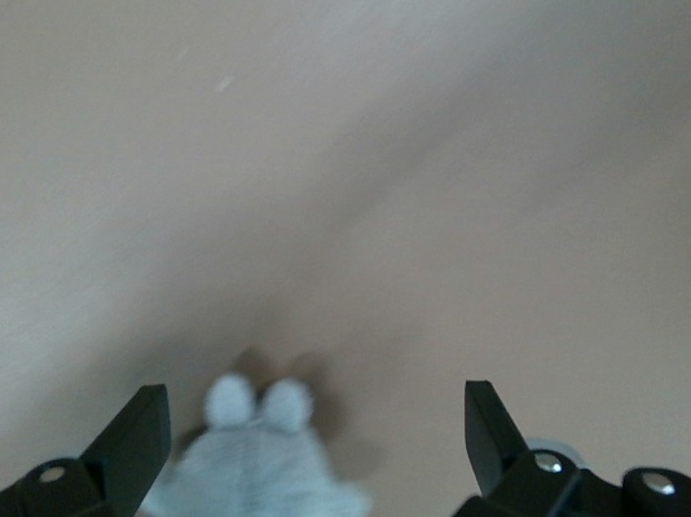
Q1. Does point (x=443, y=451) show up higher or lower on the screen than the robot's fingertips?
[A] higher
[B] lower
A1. [B] lower

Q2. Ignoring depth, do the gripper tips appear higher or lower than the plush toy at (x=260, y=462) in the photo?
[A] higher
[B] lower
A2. [A] higher

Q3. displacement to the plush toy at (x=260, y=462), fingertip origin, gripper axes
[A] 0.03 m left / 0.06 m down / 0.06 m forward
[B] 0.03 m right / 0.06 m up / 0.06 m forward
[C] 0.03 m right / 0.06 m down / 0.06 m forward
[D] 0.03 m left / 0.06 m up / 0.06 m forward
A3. [A] 0.03 m left / 0.06 m down / 0.06 m forward

